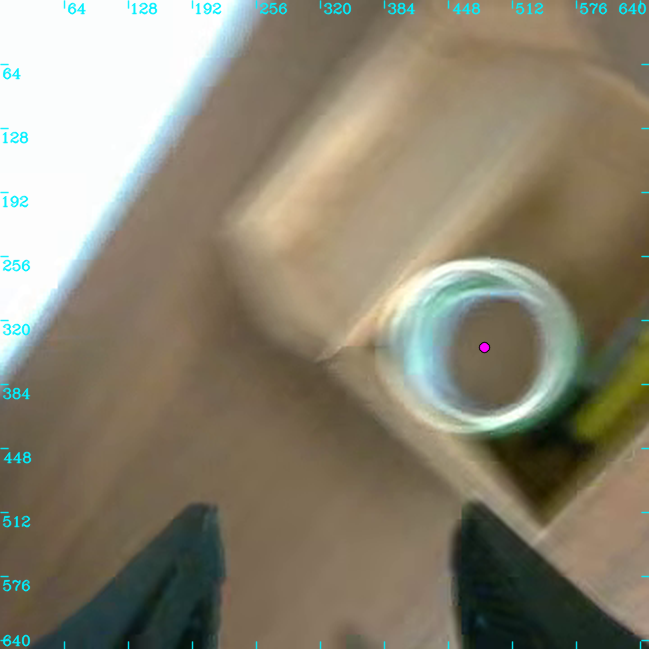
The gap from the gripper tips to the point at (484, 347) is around 31.9 centimeters.
